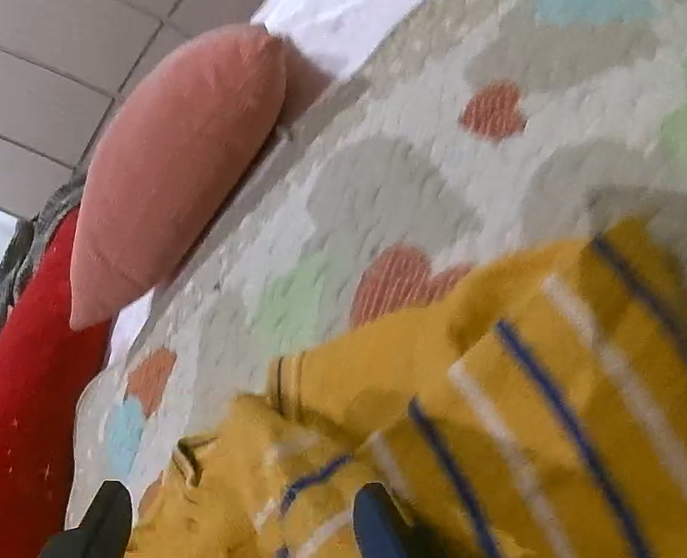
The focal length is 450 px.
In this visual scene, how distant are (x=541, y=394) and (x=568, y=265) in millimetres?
42

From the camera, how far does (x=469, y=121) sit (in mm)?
243

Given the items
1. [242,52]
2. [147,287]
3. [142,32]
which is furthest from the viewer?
[142,32]

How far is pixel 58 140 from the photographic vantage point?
1762 millimetres

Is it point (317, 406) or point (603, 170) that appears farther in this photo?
point (317, 406)

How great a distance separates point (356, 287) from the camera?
25.5 centimetres

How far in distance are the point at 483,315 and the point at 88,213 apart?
1.545 feet

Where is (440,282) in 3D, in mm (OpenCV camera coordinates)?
(46, 1, 210)

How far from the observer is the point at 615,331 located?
0.11 meters

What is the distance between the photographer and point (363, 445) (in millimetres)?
166

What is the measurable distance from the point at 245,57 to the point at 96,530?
38.7 cm

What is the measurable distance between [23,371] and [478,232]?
66.8 centimetres

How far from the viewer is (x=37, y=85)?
61.50 inches

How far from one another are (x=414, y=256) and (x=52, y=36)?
2038mm

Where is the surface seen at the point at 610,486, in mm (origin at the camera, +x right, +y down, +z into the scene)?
(75, 48, 95)

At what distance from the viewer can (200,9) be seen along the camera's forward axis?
1.59 metres

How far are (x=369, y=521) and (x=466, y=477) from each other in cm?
4.5

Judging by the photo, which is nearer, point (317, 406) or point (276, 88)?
point (317, 406)

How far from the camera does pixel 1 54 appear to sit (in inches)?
55.09

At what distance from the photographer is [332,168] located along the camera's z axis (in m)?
0.33

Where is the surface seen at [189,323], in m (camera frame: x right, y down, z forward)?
(-0.144, 0.041, 0.406)

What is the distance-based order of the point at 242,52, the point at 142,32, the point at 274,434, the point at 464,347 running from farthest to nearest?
the point at 142,32 → the point at 242,52 → the point at 274,434 → the point at 464,347
